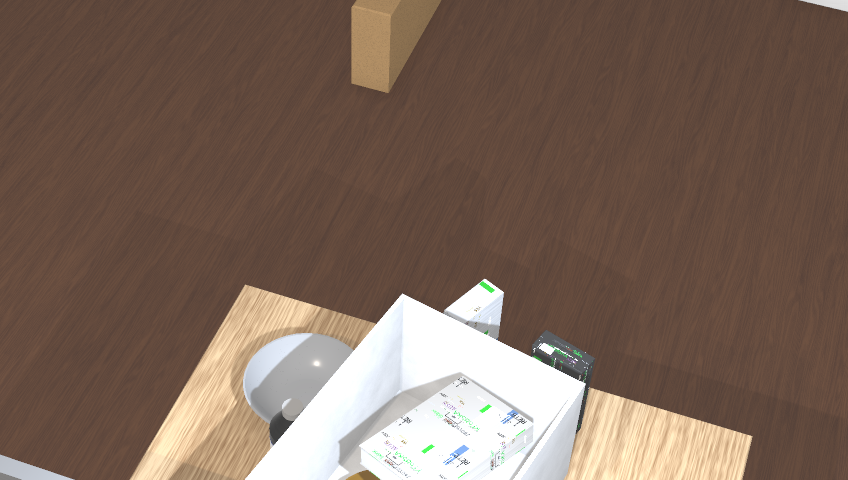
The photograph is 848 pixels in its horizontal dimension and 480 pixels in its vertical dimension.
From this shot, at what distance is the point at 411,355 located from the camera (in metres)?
2.15

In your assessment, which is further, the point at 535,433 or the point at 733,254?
the point at 733,254

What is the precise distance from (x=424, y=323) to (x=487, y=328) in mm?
127

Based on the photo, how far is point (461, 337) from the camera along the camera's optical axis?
6.746ft

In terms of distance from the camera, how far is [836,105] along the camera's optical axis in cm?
391.9

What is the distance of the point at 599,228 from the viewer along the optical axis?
355.8cm

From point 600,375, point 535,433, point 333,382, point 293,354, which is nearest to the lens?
point 333,382

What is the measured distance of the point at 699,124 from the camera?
384.1cm

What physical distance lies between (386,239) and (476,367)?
1.44 metres

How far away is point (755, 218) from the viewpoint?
3605mm

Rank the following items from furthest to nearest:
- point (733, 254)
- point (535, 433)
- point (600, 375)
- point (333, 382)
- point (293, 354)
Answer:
point (733, 254) → point (600, 375) → point (293, 354) → point (535, 433) → point (333, 382)

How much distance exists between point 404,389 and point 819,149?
6.444ft

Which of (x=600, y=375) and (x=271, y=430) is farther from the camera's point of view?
(x=600, y=375)

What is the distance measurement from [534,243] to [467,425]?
61.80 inches

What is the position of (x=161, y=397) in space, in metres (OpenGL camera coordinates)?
(-0.578, -0.347, -3.145)

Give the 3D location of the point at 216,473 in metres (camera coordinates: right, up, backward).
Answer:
(-0.307, -0.346, -2.114)

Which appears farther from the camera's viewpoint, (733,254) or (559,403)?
(733,254)

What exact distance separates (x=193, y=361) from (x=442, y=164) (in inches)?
34.48

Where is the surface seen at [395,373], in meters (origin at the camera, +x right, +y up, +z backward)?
(-0.044, -0.204, -2.181)

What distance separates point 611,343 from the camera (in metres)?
3.31

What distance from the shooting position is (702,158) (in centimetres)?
375.0

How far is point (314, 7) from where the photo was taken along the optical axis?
4.12 m

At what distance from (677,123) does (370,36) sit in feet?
2.81
